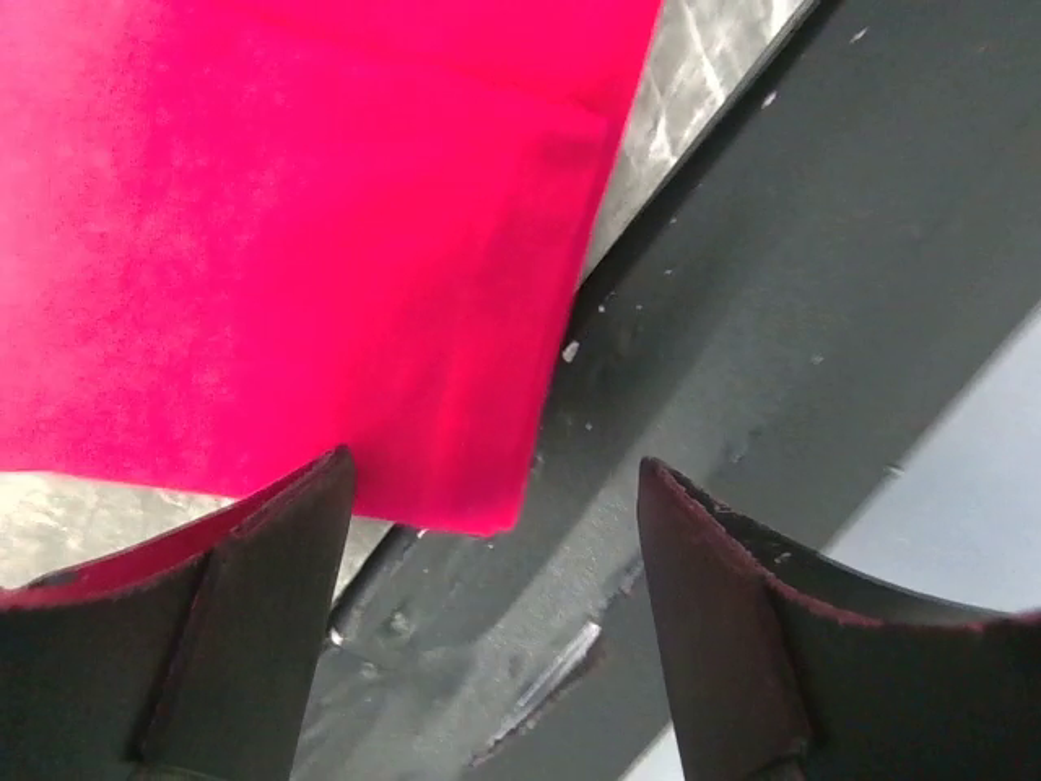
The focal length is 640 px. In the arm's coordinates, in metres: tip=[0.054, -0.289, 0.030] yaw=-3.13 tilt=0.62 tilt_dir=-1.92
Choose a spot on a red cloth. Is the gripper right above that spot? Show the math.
Red cloth: at (295, 223)
Going straight down, the gripper lands at: (482, 448)
Offset right in the picture ≈ -0.039 m
Offset up in the picture ≈ 0.055 m
Picture right, in the arm's axes = (cos(yaw), sin(yaw)) = (cos(-3.13), sin(-3.13)) = (-1.000, -0.012)
Picture up, in the arm's axes = (-sin(yaw), cos(yaw)) = (0.012, -1.000)
Move = offset right * picture right + offset up * picture up = -0.039 * (-1.000, -0.012) + 0.055 * (0.012, -1.000) = (0.040, -0.055) m
New position = tip + move = (0.054, -0.289) + (0.040, -0.055) = (0.094, -0.344) m
Distance to move = sqrt(0.040^2 + (-0.055)^2) = 0.068 m
Lined up (within 0.02 m)? 0.068 >= 0.02, so no
